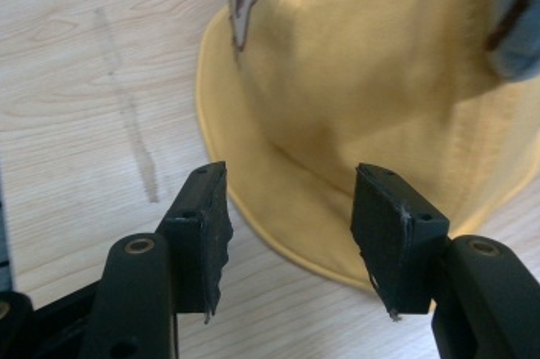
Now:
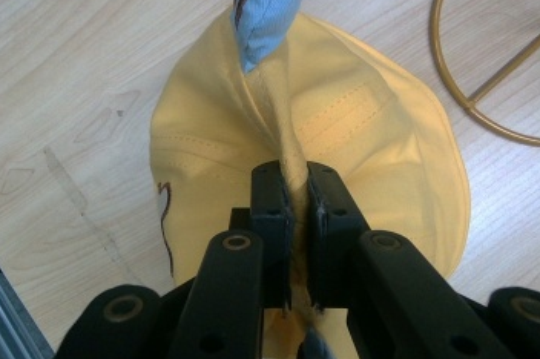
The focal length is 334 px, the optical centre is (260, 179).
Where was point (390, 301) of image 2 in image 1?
on the gripper
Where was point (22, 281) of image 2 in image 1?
[9, 128]
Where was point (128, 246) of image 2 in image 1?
[149, 115]
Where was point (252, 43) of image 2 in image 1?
out of view
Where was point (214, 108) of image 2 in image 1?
out of view
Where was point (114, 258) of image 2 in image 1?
[127, 124]
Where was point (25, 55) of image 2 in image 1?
out of view
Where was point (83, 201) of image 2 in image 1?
[117, 62]
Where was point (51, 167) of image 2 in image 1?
[96, 26]
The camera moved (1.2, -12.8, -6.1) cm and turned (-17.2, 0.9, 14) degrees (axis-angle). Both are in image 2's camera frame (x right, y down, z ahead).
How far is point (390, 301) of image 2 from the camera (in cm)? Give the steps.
Match in image 1: it moves with the camera, so can't triangulate
Depth ≈ 5.9 cm
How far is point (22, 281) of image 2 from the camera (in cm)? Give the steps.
Match in image 1: (9, 128)
Lens distortion: small
Corrected for the turn = (9, 128) rotated by (17.2, -0.9, -14) degrees = (-35, 88)
Shift in y = 88 - 281 = -193 px
Pixels from centre = 88 - 179 = -91 px
Depth = (focal length * move down - pixels from centre * move ahead) / shift = (334 * (-12.8) - (-91) * (-6.1)) / (-193) = (-4275.2 - 555.1) / (-193) = -4830.3 / (-193) = 25.0 cm
